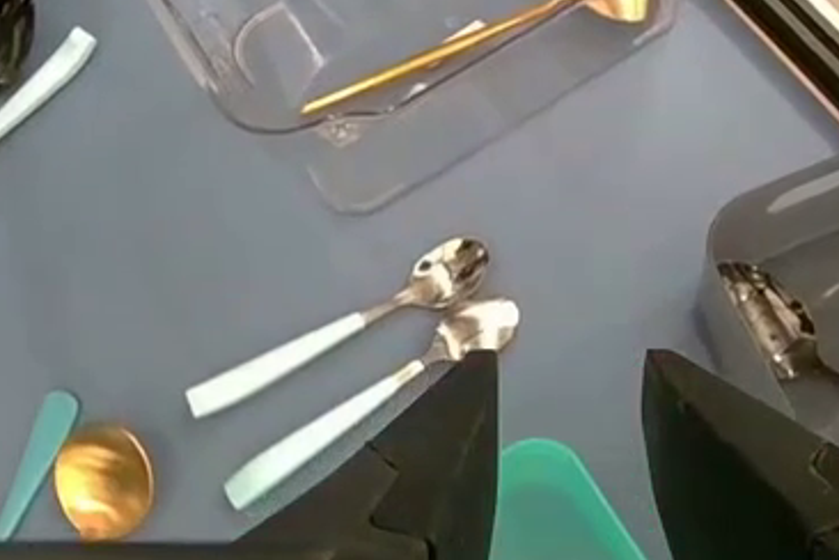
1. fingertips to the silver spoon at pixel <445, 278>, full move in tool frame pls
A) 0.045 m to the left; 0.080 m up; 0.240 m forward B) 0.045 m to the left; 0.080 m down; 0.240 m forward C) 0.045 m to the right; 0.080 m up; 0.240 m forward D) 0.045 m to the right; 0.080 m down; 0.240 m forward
B
